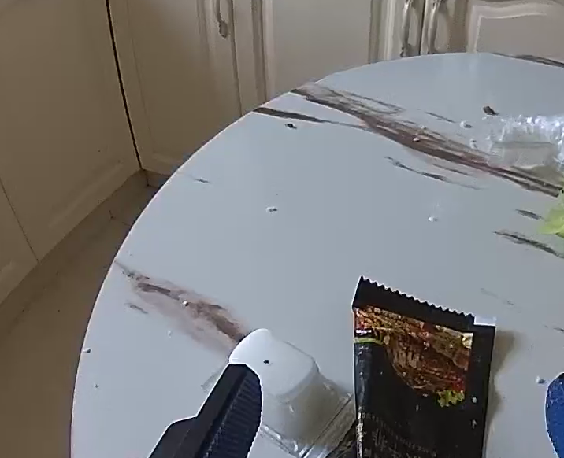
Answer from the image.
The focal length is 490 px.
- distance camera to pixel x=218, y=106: 122.6 centimeters.
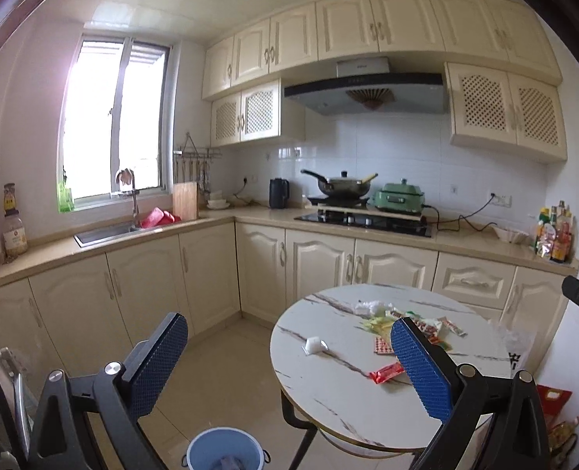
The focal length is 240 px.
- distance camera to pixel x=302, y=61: 134.0 centimeters.
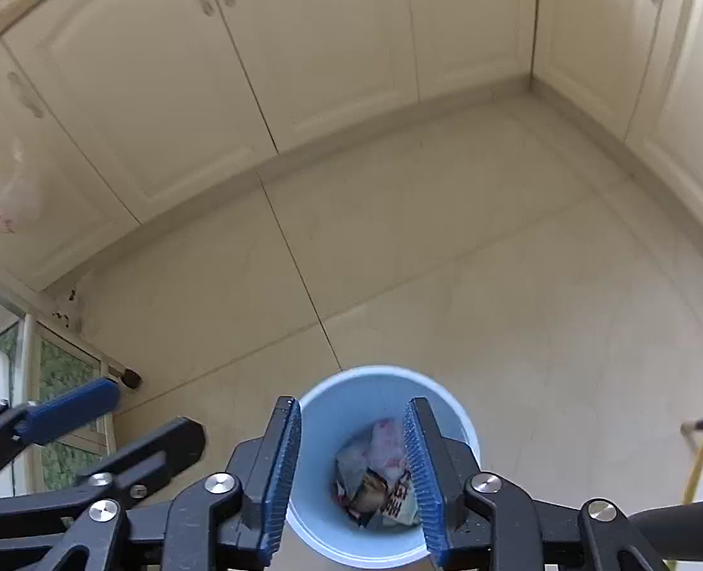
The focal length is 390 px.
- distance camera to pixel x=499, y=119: 108.8 centimeters.
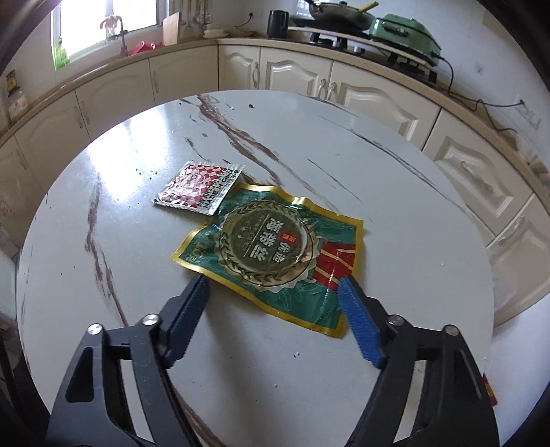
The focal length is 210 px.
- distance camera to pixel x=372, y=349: 6.5 centimeters.
